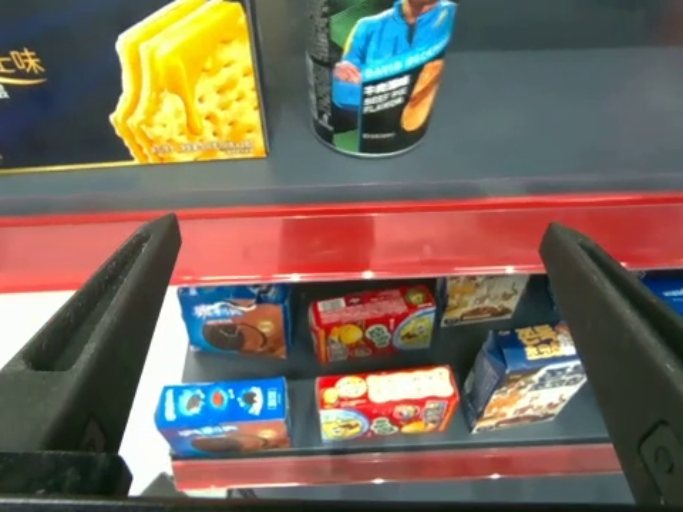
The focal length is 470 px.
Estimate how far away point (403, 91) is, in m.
0.219
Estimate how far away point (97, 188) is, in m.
0.233
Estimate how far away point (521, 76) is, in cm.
29.1
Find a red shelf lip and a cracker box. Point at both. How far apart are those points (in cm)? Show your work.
Red shelf lip: at (574, 460), depth ~ 51.7 cm
Cracker box: at (387, 403), depth ~ 47.3 cm
Gap in the image plane ~ 23.0 cm
Depth gap = 51.7 - 47.3 = 4.4 cm
Straight-line distance = sqrt(gap in the image plane**2 + depth gap**2) = sqrt(23.0**2 + 4.4**2) = 23.4 cm
